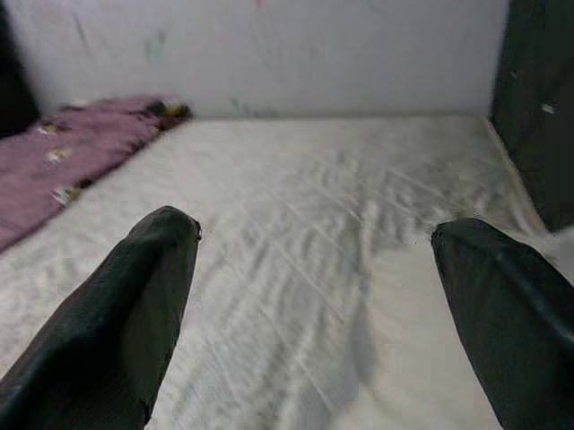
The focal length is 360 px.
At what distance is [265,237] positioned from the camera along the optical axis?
741mm

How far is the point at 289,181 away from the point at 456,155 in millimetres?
420

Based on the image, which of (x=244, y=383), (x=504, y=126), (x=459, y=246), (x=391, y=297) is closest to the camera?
(x=459, y=246)

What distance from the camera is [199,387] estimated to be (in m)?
0.484

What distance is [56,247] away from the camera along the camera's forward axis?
80.7cm

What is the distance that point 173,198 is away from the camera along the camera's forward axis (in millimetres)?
920

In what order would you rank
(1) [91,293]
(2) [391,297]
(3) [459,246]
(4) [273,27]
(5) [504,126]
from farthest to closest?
(4) [273,27] > (5) [504,126] > (2) [391,297] > (3) [459,246] > (1) [91,293]

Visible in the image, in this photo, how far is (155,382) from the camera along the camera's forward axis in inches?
2.96

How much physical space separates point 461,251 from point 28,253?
37.23 inches

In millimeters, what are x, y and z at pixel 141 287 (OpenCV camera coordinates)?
(-26, 14, 65)

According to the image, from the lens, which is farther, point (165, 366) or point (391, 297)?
point (391, 297)

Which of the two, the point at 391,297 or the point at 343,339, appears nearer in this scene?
the point at 391,297

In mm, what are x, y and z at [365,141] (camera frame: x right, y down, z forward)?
(222, -201, 1048)

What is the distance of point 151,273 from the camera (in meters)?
0.069

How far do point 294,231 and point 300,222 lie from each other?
0.030m

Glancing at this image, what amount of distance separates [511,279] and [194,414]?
482 mm

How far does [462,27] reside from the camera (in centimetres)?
99.9

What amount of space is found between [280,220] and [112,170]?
63.3 cm

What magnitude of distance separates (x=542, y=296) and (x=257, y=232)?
703mm

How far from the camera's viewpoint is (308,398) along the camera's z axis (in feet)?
1.505

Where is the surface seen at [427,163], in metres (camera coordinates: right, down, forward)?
(0.343, -0.117, 0.900)

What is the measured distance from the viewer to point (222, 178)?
97.6cm

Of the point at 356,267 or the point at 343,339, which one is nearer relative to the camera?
the point at 343,339
